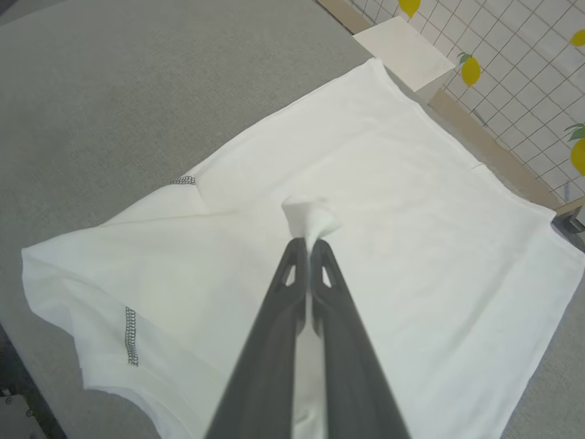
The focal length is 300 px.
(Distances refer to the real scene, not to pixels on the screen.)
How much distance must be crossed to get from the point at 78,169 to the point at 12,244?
83 millimetres

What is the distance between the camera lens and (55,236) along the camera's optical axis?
0.257m

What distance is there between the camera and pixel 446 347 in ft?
0.854

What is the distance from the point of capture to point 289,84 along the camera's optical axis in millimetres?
355

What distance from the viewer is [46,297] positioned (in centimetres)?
22.7

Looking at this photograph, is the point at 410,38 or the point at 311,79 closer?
the point at 311,79

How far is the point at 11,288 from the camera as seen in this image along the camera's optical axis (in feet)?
0.782

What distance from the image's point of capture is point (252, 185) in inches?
11.41

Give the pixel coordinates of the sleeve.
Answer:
(312, 215)

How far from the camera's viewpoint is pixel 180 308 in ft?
0.801

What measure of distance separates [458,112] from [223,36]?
2.422 ft

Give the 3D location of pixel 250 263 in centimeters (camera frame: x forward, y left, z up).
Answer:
(26.2, 3.6, -3.9)

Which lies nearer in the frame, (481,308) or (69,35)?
(481,308)

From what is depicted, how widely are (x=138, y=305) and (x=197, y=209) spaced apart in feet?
0.304

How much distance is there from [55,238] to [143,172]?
0.292 feet

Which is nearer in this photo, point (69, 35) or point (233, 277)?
point (233, 277)

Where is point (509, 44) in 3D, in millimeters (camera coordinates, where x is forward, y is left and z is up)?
(660, -496, 399)

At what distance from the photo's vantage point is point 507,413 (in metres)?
0.246
